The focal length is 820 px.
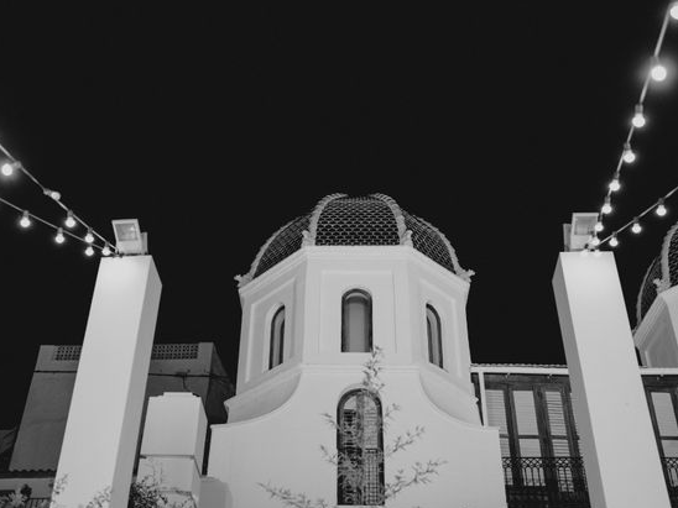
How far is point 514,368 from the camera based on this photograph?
1684 cm

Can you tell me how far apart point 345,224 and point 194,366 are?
30.0ft

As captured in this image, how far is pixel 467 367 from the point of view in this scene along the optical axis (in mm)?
16748

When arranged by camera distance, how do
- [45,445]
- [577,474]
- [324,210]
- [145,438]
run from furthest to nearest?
[45,445], [324,210], [577,474], [145,438]

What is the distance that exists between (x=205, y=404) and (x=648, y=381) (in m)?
12.4

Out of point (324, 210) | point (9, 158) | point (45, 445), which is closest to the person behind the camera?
point (9, 158)

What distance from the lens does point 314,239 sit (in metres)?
17.2

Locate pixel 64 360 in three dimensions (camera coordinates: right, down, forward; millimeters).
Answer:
(-8165, 3171, 24254)

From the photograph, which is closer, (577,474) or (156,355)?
(577,474)

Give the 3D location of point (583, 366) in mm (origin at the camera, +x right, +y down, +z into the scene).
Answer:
(2270, 1047, 7558)

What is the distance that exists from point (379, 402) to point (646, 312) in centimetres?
812

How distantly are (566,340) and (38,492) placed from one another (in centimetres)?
1482

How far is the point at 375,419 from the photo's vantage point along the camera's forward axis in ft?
48.7

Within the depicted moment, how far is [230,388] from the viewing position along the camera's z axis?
2601 cm

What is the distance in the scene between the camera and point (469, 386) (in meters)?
16.4

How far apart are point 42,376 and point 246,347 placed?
9.95m

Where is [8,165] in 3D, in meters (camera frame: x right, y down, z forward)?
(-3.06, -0.82, 7.55)

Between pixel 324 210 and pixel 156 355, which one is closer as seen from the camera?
pixel 324 210

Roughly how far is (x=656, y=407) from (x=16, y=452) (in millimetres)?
16851

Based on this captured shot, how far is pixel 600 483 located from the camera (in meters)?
7.01

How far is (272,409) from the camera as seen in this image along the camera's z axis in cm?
1544

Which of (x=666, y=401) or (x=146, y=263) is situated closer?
(x=146, y=263)

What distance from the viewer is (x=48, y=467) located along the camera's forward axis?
22250 millimetres
